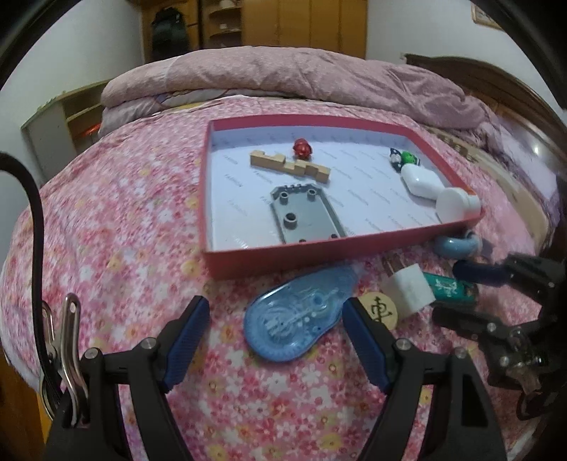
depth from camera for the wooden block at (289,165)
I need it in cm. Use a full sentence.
The camera sees the wooden block at (289,165) at a depth of 19.3 cm.
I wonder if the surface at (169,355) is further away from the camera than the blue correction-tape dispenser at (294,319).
no
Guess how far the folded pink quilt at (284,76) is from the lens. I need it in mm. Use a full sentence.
The range from the camera to the folded pink quilt at (284,76) is 543 mm.
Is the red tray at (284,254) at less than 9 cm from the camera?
no
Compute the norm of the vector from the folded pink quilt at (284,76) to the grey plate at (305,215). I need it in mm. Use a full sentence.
The folded pink quilt at (284,76) and the grey plate at (305,215) sit about 632 mm from each other.
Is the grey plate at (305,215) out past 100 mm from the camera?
yes
